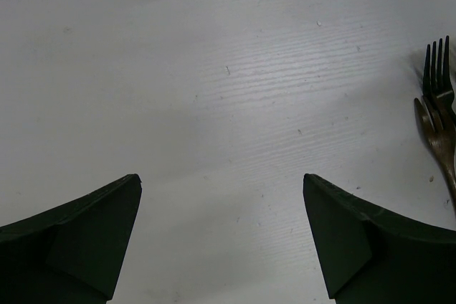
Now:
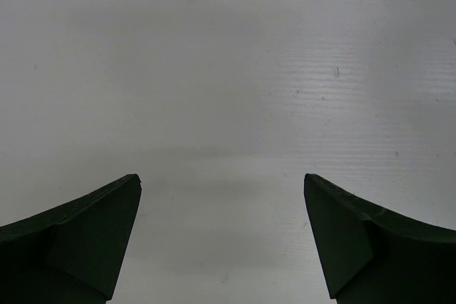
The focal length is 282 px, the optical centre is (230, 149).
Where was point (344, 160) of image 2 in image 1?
[256, 149]
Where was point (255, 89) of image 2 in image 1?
[156, 104]
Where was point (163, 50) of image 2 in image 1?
[51, 86]
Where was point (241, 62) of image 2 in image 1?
[134, 80]
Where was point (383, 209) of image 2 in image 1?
on the gripper
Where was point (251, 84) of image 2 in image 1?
[150, 99]
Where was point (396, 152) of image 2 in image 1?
[298, 130]
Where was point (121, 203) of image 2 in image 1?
on the gripper
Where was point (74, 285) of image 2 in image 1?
on the gripper
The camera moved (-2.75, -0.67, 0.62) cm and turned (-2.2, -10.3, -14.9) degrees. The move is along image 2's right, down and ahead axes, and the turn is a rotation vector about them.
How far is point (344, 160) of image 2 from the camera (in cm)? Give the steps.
In image 1: (256, 149)
Lens distortion: small
Without the rotation = (256, 149) rotated by (2.2, 10.3, 14.9) degrees = (309, 152)
Parallax in x = 309 − 344 = -35 px
Pixels from centre = 309 − 230 = 79 px
Depth = (focal length × move right − pixels from centre × move ahead) / parallax = (282 × (-2.75) − 79 × 0.62) / (-35) = (-775.5 − 48.98) / (-35) = -824.48 / (-35) = 23.6 cm
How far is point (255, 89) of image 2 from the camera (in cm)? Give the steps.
In image 1: (156, 104)
Lens distortion: small
Without the rotation = (156, 104) rotated by (2.2, 10.3, 14.9) degrees = (222, 83)
Parallax in x = 222 − 255 = -33 px
Pixels from centre = 222 − 230 = -8 px
Depth = (focal length × move right − pixels from centre × move ahead) / parallax = (282 × (-2.75) − (-8) × 0.62) / (-33) = (-775.5 − (-4.96)) / (-33) = -770.54 / (-33) = 23.3 cm
